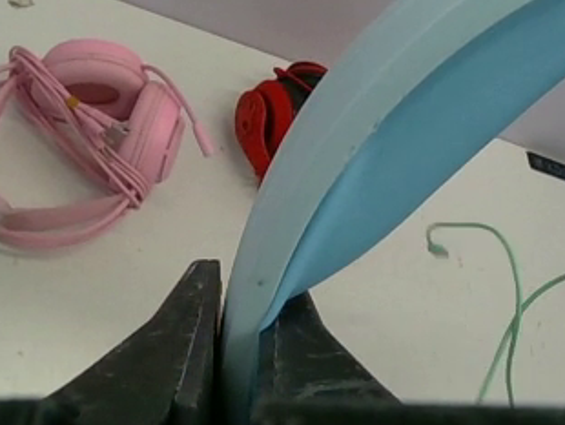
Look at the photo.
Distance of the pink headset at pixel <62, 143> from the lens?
65.6 cm
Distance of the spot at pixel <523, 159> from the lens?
103.5 cm
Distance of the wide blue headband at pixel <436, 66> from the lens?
9.9 cm
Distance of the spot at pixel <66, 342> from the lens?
59.8 cm
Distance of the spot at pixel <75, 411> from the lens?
7.4 cm
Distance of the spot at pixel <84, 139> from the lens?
61.8 cm
